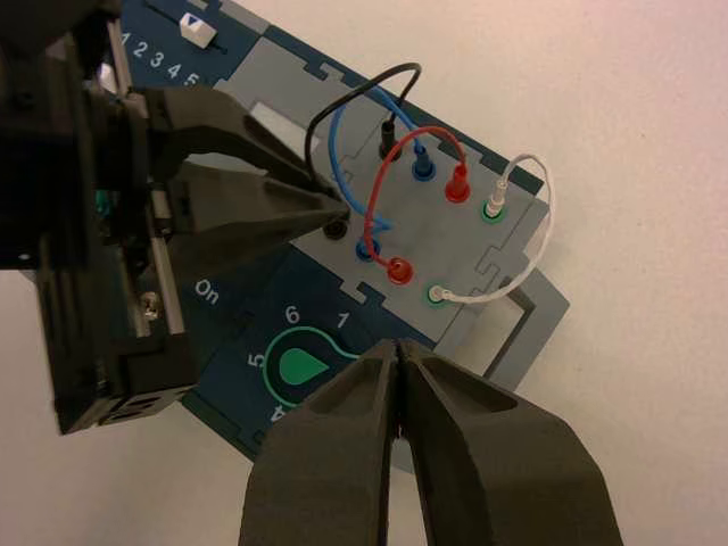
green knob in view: Yes
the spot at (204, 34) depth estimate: 30 centimeters
